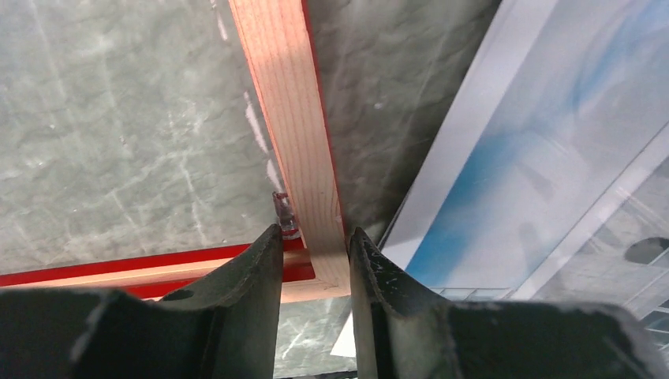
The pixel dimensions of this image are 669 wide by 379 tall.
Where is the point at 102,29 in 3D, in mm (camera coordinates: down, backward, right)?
(-47, -98, -67)

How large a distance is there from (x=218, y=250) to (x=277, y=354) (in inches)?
4.29

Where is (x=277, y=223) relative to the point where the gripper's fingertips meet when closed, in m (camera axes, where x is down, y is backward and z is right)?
(-0.003, -0.001, -0.019)

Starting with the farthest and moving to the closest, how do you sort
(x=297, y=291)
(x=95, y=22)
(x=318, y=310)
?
(x=318, y=310) > (x=297, y=291) > (x=95, y=22)

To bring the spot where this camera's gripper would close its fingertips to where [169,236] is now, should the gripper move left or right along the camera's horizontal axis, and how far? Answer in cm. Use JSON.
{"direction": "left", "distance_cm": 6.8}

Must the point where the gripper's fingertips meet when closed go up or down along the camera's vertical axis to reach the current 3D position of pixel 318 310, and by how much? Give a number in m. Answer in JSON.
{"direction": "down", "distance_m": 0.051}

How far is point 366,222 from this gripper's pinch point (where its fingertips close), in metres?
0.02

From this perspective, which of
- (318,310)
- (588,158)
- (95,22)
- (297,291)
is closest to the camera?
(95,22)

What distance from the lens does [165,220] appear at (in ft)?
0.48

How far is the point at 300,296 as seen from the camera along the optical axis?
0.519ft

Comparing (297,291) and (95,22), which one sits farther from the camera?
(297,291)

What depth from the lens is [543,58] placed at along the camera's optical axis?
0.10m

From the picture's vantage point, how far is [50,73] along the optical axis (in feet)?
0.34

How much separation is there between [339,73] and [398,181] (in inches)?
1.98

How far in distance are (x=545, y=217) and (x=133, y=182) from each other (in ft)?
0.55

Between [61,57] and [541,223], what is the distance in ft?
0.60

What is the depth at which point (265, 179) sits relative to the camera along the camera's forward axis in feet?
0.44

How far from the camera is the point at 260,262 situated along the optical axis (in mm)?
100

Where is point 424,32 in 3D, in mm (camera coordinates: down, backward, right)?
(-47, -101, 27)

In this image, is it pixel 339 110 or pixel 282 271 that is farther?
pixel 282 271

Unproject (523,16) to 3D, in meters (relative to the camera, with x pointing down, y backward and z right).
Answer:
(-0.050, -0.096, 0.054)

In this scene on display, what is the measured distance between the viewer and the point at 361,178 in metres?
0.14

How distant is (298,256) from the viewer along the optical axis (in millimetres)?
148

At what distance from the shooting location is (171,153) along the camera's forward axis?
0.13 m

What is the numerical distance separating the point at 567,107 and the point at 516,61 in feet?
0.08

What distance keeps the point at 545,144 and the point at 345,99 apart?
0.238 ft
